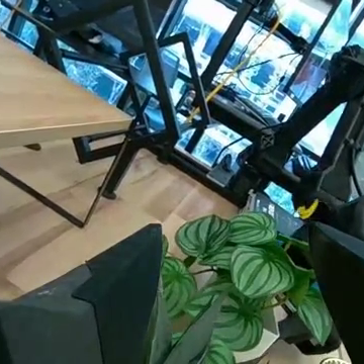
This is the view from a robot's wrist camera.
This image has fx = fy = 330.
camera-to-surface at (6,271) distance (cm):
31.0
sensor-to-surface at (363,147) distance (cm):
47.8
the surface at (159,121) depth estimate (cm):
46.9
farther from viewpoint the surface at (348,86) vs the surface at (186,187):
surface at (186,187)
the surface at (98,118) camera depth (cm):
29.5
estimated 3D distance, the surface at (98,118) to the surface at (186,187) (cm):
42.4
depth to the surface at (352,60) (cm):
50.4
